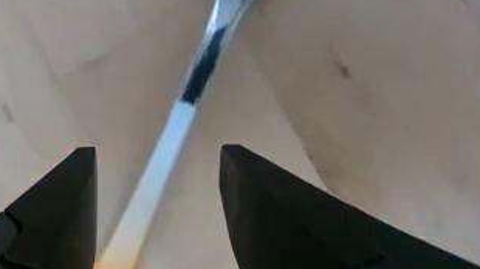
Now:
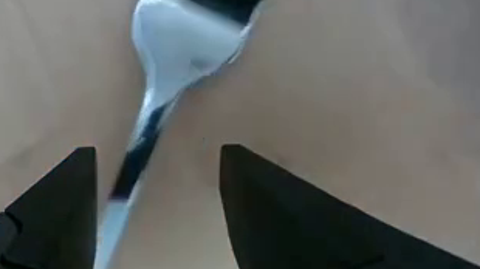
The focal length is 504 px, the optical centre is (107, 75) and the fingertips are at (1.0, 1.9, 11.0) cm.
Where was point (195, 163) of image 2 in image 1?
[260, 72]
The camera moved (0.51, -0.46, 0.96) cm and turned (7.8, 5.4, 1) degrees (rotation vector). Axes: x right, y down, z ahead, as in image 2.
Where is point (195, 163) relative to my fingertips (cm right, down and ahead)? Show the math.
Same point in image 1: (260, 72)
Lens distortion: small
With the camera's turn undone = (260, 72) rotated by (-7.8, -5.4, -1) degrees = (211, 138)
Shift in y = 138 - 163 = -25 px
Pixels from centre = 138 - 75 = 63 px
Depth = (focal length * move down - pixels from centre * move ahead) / shift = (504 * (-0.46) - 63 * 0.96) / (-25) = (-231.84 - 60.48) / (-25) = -292.32 / (-25) = 11.7 cm
Right of the camera = (x - centre x) * depth / focal length = (195 - 107) * 11.7 / 504 = 2.0 cm
Down from the camera = (y - centre y) * depth / focal length = (163 - 75) * 11.7 / 504 = 2.0 cm
Offset = (right, down, depth) - fingertips = (2.0, 2.0, 11.7) - (1.0, 1.9, 11.0) = (1.0, 0.1, 0.7) cm
Would the fingertips close on that exact spot? maybe
